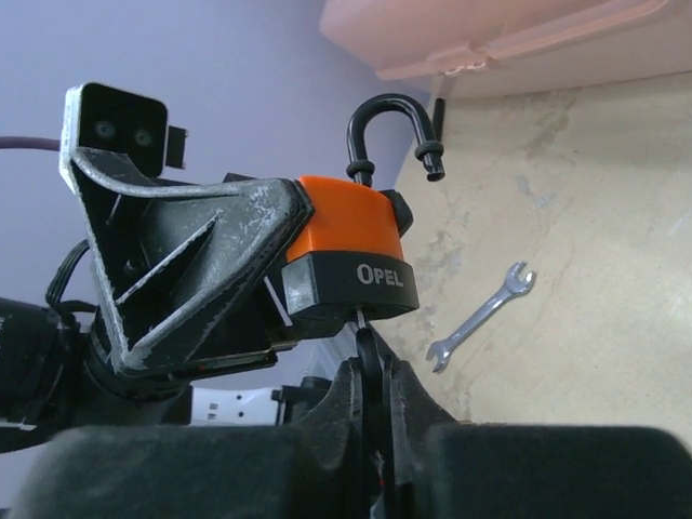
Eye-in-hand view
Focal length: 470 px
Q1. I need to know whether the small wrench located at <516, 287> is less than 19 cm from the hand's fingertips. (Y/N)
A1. N

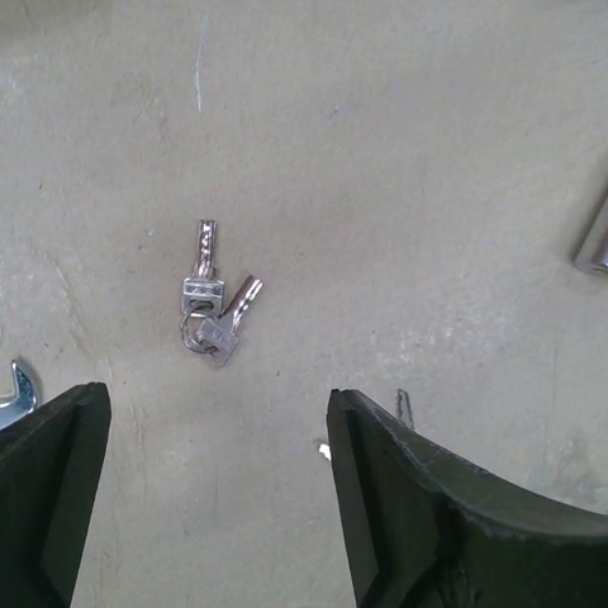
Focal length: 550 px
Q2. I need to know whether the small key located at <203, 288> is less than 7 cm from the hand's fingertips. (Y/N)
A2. N

